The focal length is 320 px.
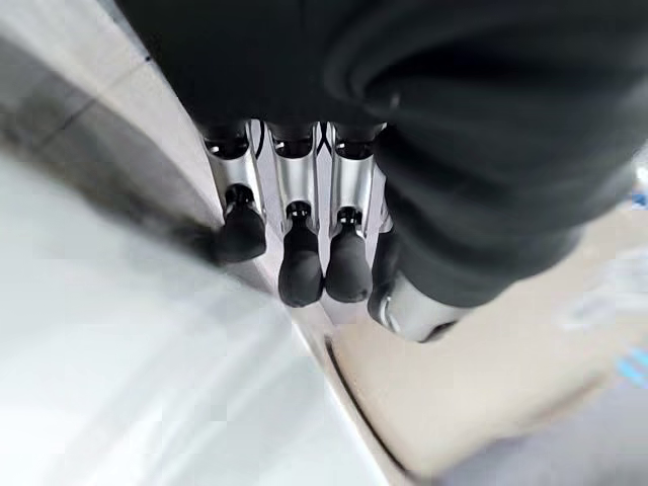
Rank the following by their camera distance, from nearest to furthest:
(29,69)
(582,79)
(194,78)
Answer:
(582,79) → (194,78) → (29,69)

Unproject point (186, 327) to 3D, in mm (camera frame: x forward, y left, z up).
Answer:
(92, 43, -19)

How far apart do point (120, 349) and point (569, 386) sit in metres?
0.203

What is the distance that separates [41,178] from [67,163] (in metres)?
0.013

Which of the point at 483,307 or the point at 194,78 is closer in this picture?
the point at 194,78

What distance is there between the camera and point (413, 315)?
0.320 feet

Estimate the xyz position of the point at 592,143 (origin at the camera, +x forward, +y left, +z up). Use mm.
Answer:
(44, -36, 17)

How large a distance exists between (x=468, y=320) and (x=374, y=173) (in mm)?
109

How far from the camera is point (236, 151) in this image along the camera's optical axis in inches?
4.53

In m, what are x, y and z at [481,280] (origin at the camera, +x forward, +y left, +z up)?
(0.072, -0.034, -0.004)

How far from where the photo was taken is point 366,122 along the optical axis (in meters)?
0.066

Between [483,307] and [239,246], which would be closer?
[239,246]

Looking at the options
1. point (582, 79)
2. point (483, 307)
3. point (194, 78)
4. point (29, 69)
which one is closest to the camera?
point (582, 79)

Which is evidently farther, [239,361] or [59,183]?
[239,361]

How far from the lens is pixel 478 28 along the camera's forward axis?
0.125 feet

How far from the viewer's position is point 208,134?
0.352 feet

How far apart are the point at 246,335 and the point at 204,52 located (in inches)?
3.70

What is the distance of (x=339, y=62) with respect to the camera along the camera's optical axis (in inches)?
1.95

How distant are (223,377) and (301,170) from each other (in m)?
0.077

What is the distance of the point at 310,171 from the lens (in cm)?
12.2

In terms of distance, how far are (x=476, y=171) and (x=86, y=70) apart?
0.485 feet

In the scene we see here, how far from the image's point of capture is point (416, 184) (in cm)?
6.3

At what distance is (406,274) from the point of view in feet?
0.292
